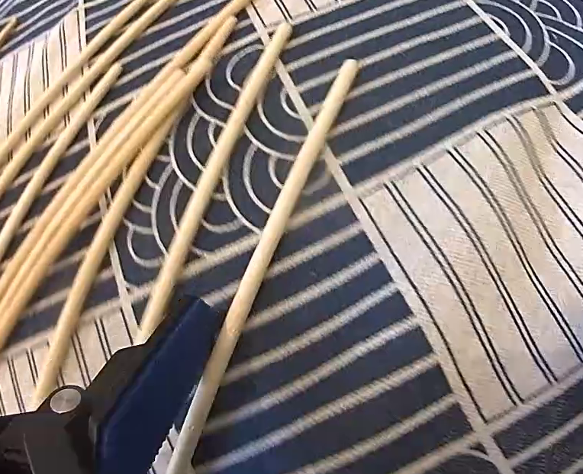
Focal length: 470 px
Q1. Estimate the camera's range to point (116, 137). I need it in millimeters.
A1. approximately 155 millimeters

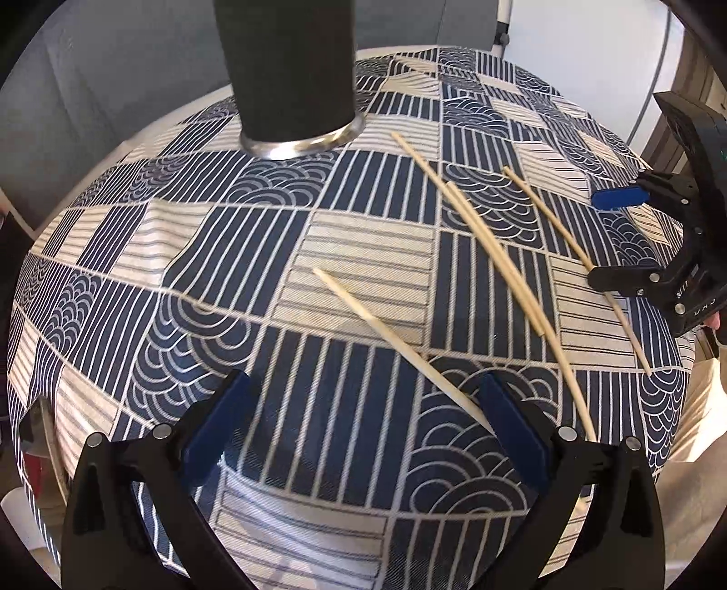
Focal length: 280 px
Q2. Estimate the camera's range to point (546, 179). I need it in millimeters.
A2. approximately 188 millimeters

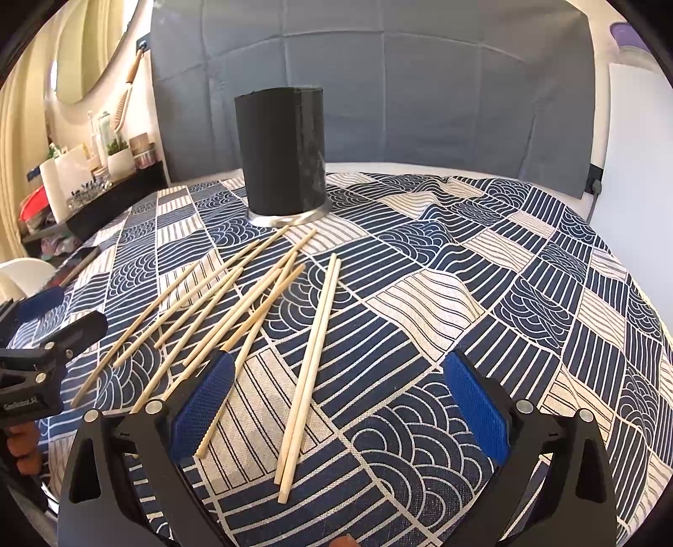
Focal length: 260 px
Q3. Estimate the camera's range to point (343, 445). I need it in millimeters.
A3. approximately 109 millimeters

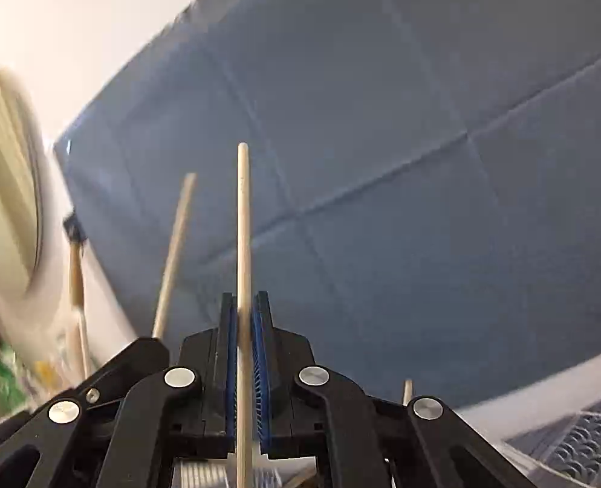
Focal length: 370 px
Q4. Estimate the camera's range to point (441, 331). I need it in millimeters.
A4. approximately 391 millimeters

